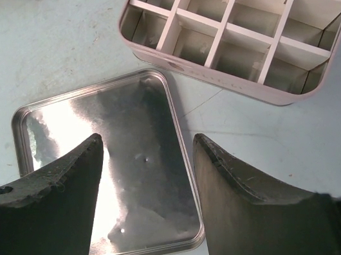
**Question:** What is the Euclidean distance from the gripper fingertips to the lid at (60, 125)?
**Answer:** 19.4 cm

